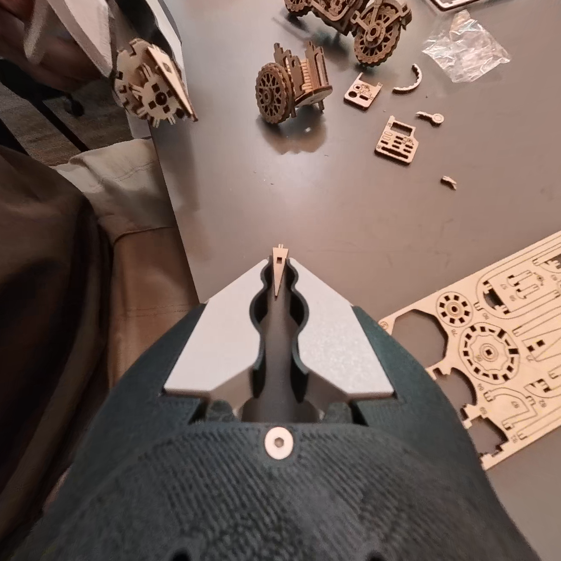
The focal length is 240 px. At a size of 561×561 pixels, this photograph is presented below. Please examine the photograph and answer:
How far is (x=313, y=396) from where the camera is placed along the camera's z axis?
7.4cm

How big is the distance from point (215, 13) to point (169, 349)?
308 mm

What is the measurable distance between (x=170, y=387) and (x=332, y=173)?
17.0 centimetres

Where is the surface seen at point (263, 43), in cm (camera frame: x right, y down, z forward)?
(-1.5, -21.2, 21.0)

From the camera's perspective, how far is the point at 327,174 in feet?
0.575

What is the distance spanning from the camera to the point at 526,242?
0.162m

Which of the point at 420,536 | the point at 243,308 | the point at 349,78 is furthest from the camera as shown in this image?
the point at 349,78

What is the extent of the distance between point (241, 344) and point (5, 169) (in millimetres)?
213

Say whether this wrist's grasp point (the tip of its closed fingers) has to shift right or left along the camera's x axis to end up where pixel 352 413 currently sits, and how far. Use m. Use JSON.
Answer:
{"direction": "right", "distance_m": 0.019}

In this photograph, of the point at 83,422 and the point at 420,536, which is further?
the point at 83,422

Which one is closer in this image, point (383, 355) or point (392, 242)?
point (383, 355)

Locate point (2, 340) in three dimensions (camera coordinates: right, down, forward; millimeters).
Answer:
(-154, 33, 130)

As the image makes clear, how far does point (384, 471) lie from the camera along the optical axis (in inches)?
1.81

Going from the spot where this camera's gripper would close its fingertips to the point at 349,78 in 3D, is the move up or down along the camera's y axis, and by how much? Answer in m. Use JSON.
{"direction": "up", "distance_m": 0.158}

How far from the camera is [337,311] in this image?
0.092 meters

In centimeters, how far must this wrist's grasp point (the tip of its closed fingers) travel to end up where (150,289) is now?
13.7

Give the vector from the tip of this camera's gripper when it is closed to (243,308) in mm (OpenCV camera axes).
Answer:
(-15, 26, -60)

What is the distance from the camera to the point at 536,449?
12.9cm

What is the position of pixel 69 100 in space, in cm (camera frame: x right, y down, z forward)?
(-94.0, -80.2, 105.1)

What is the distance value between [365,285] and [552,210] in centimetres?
14.9

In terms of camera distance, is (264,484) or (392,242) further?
(392,242)

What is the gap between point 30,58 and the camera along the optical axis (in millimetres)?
124

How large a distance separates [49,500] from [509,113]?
1.496 ft

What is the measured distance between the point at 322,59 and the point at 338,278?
0.159 meters

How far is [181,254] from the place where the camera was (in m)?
0.230

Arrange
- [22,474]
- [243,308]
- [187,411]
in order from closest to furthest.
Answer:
[187,411] → [243,308] → [22,474]

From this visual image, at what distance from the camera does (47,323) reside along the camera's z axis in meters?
0.151
